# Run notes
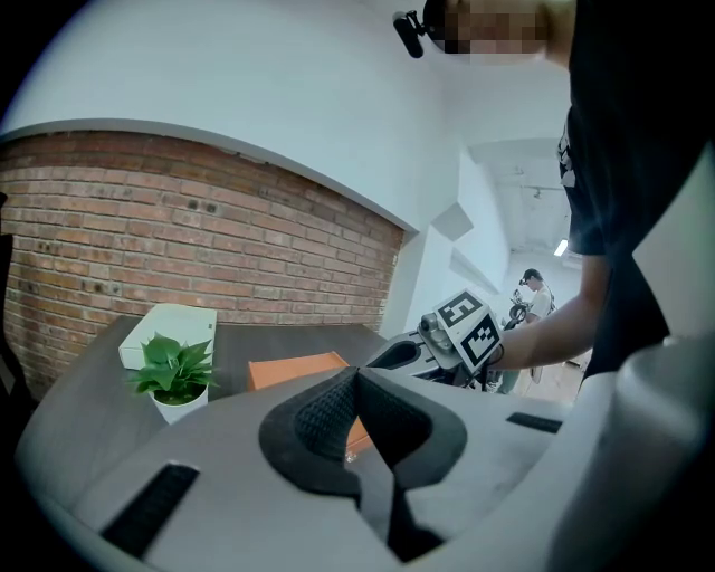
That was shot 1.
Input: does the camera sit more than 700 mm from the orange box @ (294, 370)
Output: no
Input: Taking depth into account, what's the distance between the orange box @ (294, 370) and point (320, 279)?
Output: 524 mm
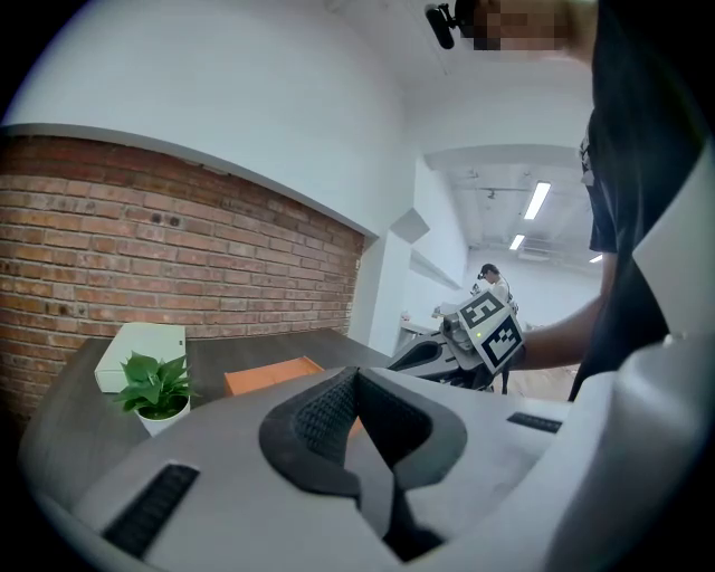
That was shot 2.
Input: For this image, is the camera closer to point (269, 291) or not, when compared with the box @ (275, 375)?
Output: no
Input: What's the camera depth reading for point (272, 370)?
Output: 405 mm
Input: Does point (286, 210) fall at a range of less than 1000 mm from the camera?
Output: yes
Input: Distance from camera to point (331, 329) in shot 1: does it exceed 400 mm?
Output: yes
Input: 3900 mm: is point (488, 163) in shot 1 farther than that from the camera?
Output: no
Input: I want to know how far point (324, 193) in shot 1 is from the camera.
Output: 750 mm
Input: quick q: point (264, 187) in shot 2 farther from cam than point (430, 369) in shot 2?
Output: yes
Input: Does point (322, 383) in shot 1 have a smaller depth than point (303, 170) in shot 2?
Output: yes
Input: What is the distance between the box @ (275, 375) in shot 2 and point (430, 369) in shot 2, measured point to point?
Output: 388 mm
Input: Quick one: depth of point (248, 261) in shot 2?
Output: 666 mm
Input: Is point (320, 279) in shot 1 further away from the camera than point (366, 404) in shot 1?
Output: yes
